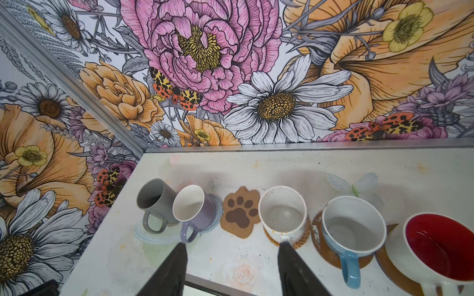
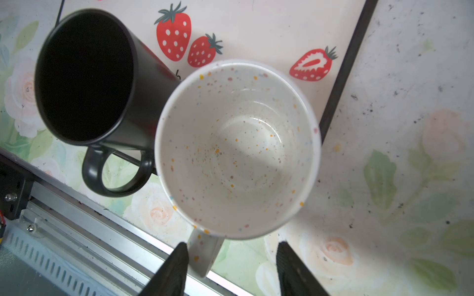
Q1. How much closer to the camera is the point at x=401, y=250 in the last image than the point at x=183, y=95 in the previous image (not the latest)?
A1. 34.2 cm

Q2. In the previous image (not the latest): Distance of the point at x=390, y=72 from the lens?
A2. 32.8 cm

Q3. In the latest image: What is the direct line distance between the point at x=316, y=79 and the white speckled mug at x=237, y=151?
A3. 10.5 cm

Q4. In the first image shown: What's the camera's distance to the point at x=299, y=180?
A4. 44.5 cm

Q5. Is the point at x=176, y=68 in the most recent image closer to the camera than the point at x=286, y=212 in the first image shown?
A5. yes

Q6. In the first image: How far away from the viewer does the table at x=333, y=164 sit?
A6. 44.0 cm

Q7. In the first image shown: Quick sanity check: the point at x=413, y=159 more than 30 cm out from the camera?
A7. yes

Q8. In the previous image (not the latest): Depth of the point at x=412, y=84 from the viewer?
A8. 33.7 cm

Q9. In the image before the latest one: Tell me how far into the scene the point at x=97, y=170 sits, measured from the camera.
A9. 63.5 cm

